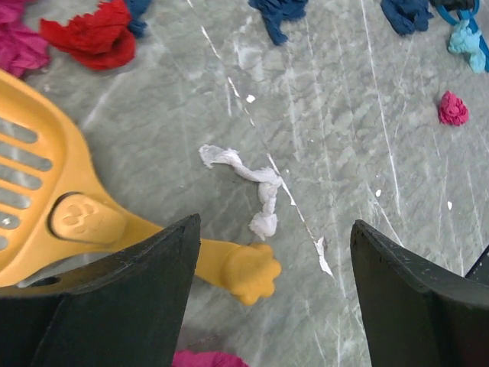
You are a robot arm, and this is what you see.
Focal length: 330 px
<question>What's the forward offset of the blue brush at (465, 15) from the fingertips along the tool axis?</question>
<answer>34.7 centimetres.</answer>
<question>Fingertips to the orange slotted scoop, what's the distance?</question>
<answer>8.8 centimetres.</answer>
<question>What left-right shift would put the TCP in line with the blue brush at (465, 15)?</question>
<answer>Right 22.7 centimetres.</answer>
